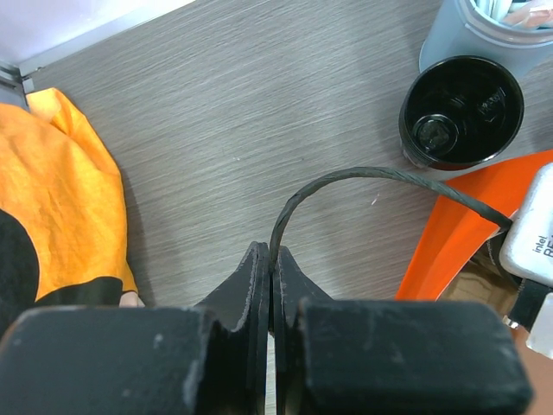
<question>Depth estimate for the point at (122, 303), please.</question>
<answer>38.4 cm</answer>
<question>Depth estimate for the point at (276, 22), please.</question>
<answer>43.1 cm</answer>
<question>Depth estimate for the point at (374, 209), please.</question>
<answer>40.0 cm</answer>
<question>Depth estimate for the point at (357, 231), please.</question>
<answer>40.4 cm</answer>
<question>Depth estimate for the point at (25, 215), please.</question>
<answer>32.2 cm</answer>
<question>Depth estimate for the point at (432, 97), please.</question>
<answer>32.4 cm</answer>
